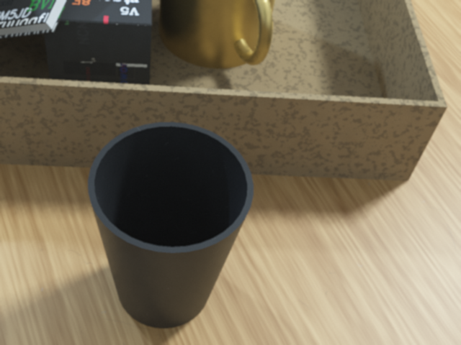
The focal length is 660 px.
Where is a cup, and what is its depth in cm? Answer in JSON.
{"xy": [170, 209], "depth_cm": 38.0}
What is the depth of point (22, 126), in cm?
40.7
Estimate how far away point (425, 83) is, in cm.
43.3
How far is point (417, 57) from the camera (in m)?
0.448
